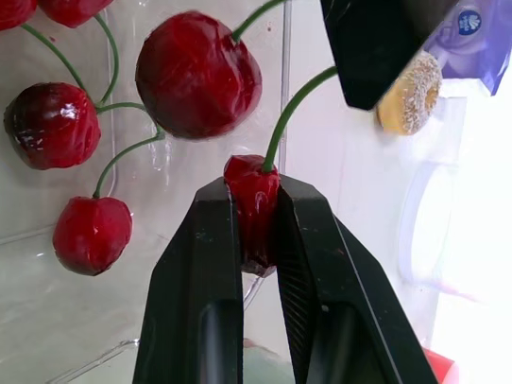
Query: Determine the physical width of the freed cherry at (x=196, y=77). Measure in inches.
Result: 1.1 in
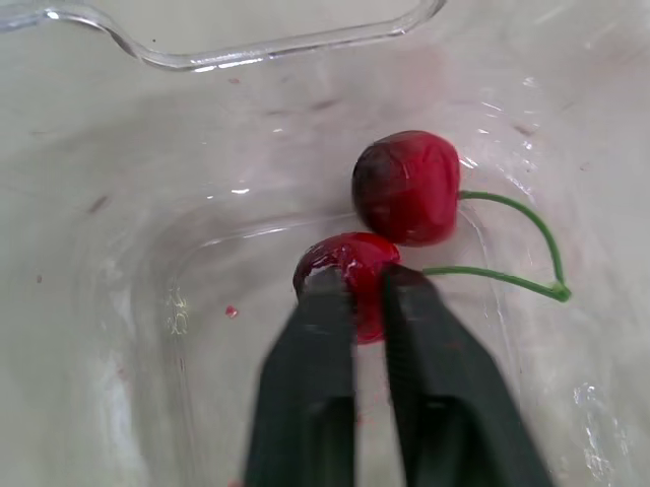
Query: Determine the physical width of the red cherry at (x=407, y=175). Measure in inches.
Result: 1.1 in
